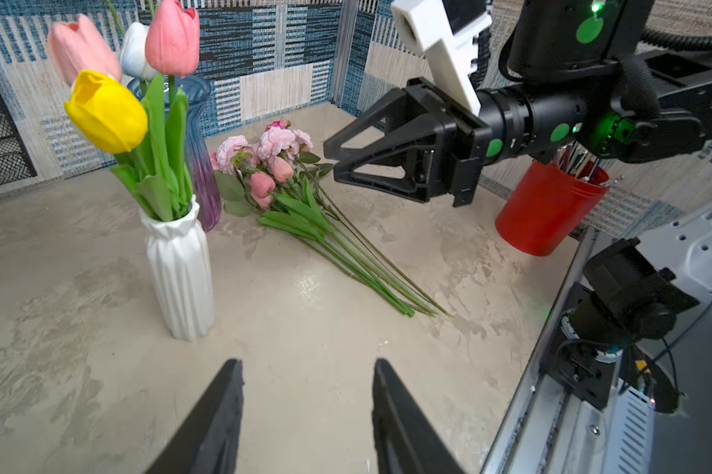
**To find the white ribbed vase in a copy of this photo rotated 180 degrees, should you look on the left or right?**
Right.

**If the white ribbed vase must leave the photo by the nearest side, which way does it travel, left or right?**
Left.

